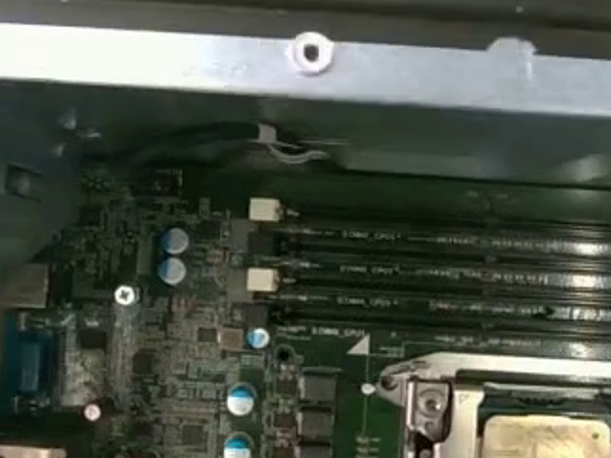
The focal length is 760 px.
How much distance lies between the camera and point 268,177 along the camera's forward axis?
22.8 centimetres

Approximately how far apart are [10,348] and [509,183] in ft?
0.51

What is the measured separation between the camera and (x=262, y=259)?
0.720 ft

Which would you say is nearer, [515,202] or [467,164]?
[467,164]

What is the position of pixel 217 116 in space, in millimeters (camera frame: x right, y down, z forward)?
(-20, -25, 170)

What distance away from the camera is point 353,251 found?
0.23 m

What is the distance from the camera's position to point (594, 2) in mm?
85

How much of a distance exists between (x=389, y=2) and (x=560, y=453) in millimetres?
181

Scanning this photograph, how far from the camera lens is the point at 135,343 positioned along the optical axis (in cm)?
23.1

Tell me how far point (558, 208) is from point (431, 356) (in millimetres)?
60

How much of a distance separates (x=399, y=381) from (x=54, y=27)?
17.2 centimetres

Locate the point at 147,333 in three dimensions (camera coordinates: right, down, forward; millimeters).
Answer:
(-49, 32, 231)

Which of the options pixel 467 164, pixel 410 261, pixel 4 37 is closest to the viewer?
pixel 4 37

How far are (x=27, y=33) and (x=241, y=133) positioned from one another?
0.10 m

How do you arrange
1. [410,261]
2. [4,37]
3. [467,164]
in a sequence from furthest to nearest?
[410,261]
[467,164]
[4,37]

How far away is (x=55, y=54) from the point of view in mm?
85

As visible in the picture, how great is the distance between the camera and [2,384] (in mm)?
217

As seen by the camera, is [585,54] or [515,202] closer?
[585,54]

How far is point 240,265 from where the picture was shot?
23.2 cm

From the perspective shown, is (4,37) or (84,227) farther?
(84,227)

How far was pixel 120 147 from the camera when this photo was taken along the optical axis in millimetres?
200

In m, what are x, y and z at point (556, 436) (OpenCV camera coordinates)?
(0.075, 0.061, 0.227)

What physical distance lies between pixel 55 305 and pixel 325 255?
0.08 m
